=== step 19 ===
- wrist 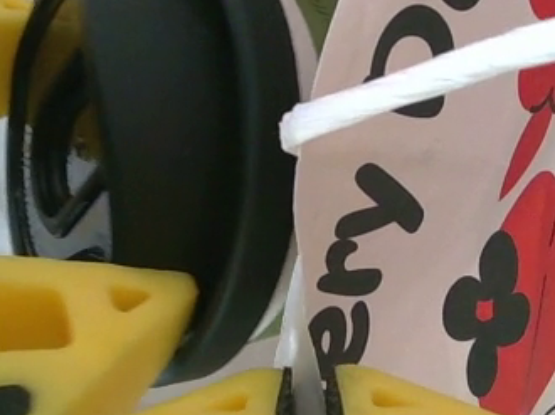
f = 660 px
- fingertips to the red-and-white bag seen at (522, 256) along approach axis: 5 centimetres
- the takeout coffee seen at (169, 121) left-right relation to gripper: Left
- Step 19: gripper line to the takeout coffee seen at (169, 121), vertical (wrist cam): Up by 3 centimetres
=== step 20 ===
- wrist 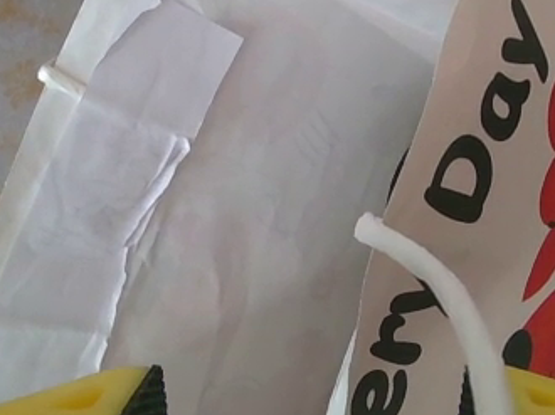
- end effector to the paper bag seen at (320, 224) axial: 17 centimetres
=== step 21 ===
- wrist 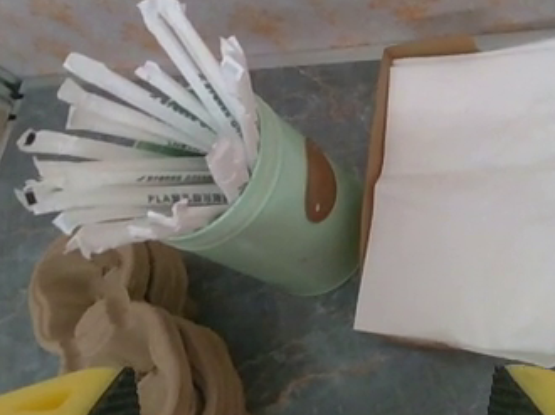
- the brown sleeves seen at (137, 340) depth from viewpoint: 45 centimetres
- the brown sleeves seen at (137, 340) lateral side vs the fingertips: Left
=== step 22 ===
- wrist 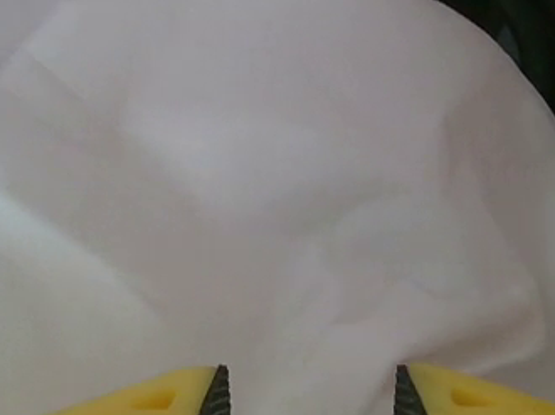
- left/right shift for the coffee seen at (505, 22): Right by 6 centimetres
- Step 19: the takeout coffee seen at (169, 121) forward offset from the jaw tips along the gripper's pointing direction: 2 centimetres
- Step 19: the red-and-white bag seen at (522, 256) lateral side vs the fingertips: Right
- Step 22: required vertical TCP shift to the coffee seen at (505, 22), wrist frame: Up by 2 centimetres
